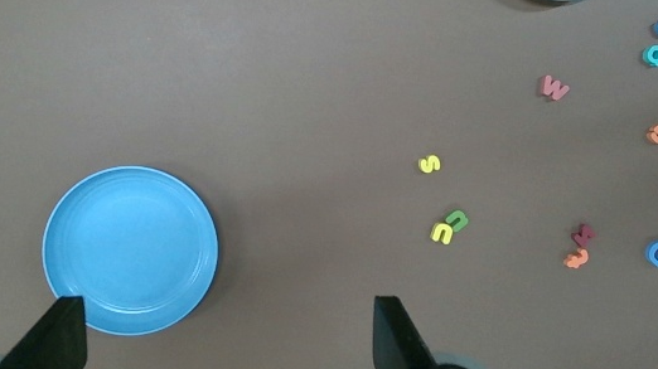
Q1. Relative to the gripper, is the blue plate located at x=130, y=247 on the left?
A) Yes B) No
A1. A

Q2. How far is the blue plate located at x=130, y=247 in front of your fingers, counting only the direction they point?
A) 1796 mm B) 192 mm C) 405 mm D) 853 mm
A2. C

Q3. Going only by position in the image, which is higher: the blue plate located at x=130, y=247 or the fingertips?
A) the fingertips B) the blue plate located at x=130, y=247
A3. B

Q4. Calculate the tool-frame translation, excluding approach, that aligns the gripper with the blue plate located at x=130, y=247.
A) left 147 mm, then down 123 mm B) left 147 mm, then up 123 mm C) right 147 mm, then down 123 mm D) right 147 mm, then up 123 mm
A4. A

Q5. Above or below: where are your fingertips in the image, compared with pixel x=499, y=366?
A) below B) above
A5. B

